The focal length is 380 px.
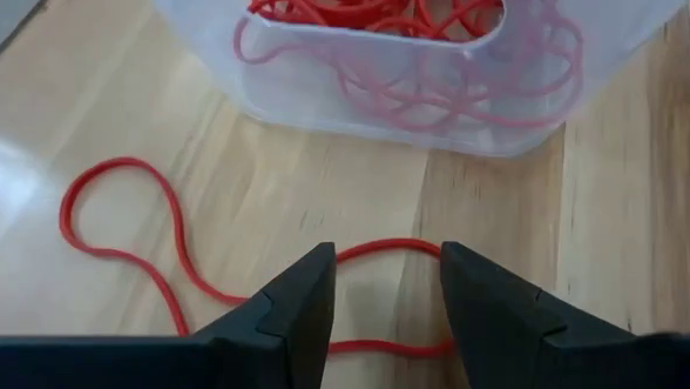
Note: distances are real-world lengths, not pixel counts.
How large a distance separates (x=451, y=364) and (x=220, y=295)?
7.0 centimetres

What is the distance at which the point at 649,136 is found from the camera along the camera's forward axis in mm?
125

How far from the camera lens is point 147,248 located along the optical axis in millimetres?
125

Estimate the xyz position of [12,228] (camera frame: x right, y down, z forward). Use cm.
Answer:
(-11.4, 1.2, 13.3)

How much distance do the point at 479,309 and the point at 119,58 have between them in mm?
171

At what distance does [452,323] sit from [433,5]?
4.91 inches

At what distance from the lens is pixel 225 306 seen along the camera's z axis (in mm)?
115

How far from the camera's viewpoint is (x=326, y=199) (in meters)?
0.13

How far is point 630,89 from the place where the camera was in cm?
13.3

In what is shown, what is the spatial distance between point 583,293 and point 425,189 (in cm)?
5.5

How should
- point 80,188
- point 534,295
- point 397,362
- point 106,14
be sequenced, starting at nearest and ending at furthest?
point 534,295 < point 397,362 < point 80,188 < point 106,14

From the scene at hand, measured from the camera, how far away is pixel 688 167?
119 millimetres

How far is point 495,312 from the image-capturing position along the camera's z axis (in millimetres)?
72

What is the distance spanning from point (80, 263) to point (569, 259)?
154 mm

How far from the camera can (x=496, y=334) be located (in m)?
0.07

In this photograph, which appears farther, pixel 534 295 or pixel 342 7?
pixel 342 7

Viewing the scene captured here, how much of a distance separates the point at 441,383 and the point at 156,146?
4.90 inches

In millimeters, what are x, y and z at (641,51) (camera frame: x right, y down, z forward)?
(113, -55, 140)

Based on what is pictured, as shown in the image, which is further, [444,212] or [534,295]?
[444,212]

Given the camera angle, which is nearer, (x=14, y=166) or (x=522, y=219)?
(x=522, y=219)

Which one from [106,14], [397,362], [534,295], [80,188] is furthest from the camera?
[106,14]

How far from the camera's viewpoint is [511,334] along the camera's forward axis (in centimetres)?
6.7

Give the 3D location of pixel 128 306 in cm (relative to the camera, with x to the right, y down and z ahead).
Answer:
(-6.6, 3.4, 11.8)
